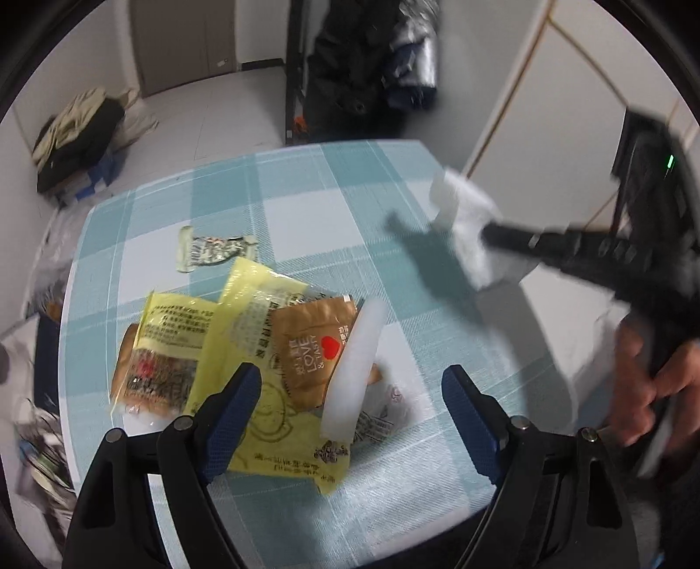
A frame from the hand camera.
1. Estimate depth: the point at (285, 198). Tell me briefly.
It's 8.9 inches away.
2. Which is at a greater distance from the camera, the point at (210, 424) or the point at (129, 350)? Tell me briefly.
The point at (129, 350) is the more distant one.
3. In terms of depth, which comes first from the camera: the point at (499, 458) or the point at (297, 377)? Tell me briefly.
The point at (499, 458).
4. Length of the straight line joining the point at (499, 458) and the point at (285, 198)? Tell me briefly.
Looks like 9.4 inches.
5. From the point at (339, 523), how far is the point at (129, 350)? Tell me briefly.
Just about 7.2 inches.
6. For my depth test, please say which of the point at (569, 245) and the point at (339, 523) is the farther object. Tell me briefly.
I think the point at (339, 523).
